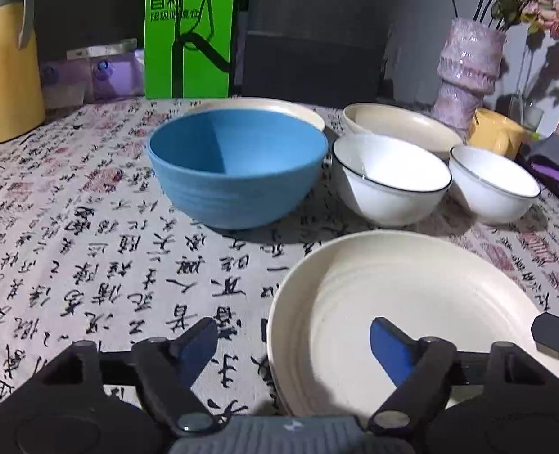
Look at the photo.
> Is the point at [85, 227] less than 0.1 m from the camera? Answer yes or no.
No.
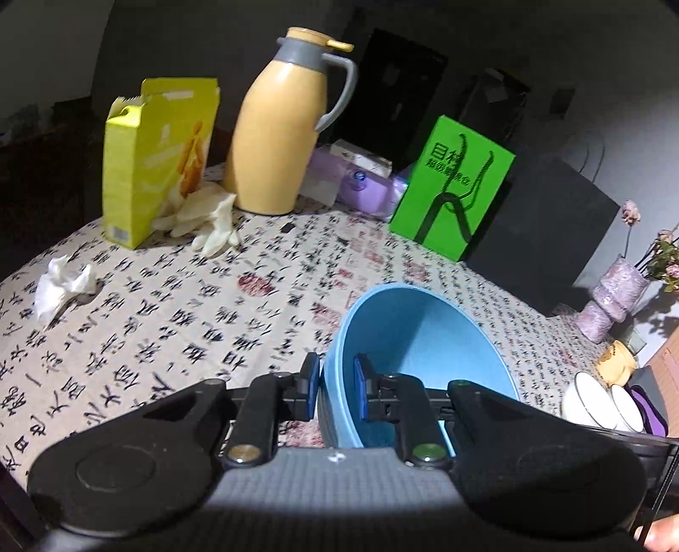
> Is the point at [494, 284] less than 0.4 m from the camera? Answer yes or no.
No.
